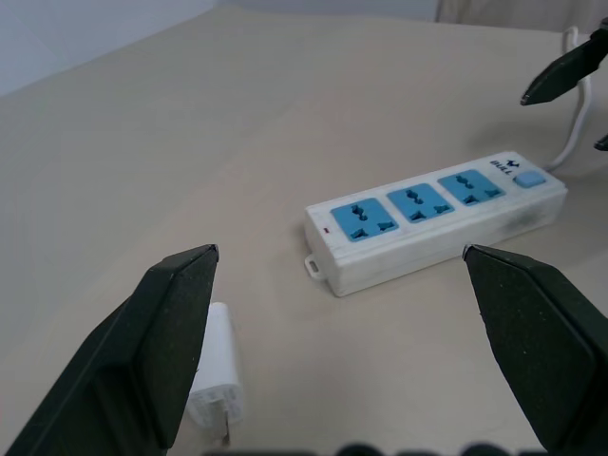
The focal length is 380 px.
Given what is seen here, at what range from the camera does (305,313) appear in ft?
0.79

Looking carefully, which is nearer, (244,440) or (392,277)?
(244,440)

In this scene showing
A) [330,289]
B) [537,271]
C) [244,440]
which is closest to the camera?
[537,271]

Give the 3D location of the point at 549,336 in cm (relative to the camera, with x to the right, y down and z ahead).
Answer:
(4.5, 2.0, 6.8)

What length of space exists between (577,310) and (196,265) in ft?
0.25

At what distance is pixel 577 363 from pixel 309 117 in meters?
0.40

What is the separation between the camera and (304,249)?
0.28 m

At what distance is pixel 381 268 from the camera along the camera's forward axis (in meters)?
0.24

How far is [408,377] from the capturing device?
0.665 feet

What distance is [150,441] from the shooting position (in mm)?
68

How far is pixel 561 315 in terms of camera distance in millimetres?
66

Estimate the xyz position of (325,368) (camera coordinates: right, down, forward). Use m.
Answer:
(0.012, 0.079, 0.211)

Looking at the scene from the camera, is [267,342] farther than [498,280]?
Yes

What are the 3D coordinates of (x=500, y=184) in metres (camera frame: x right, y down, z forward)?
(0.141, -0.032, 0.270)

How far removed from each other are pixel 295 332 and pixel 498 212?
15.8 cm

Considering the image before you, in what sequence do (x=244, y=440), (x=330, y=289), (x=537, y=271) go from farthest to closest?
(x=330, y=289) > (x=244, y=440) > (x=537, y=271)

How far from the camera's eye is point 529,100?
274mm

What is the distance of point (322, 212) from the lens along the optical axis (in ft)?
0.84

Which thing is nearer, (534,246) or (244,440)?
(244,440)

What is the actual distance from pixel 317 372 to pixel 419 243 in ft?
0.34

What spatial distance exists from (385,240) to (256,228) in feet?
0.36

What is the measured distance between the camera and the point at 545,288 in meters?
0.07

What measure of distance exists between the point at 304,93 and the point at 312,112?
0.06 m
